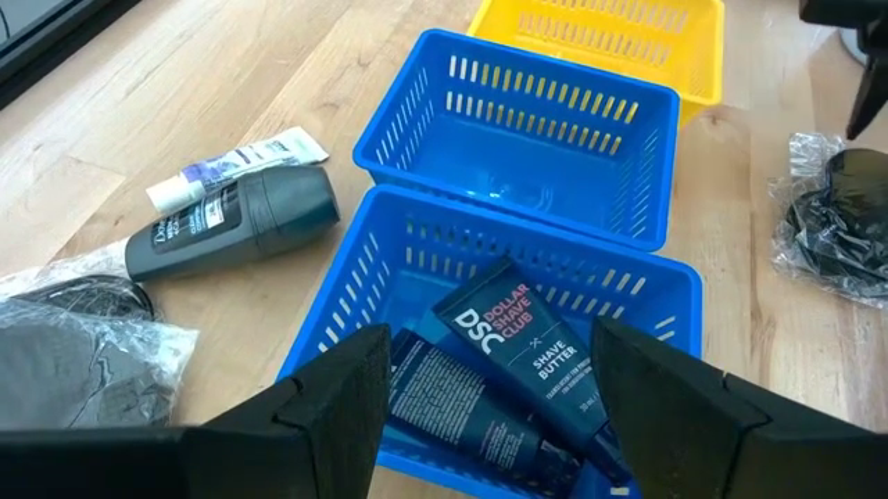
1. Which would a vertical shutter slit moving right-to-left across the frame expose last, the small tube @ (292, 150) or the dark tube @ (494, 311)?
The small tube
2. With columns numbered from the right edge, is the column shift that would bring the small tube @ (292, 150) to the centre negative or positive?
Negative
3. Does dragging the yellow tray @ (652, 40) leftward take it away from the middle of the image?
No
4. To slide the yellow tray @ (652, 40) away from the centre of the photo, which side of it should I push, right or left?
Left
